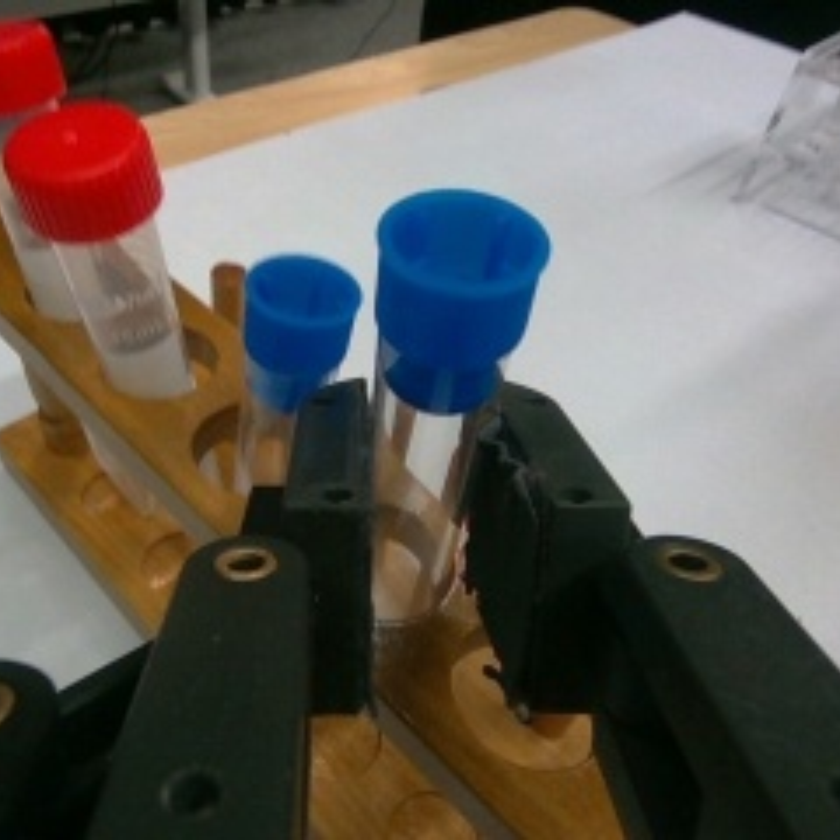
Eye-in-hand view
From the camera's view, which of left or right makes the statement 'the cap seen at (78, 152) lies to the ___ of the blue-capped tube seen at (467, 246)' untrue?

Right.

If this scene were split into depth-ordered layers for compositing, would the layer for the blue-capped tube sit below the layer for the cap seen at (78, 152)?

No.

With pixel x growing to the right, is the x of the cap seen at (78, 152) minus the x of the blue-capped tube negative or positive?

Negative.

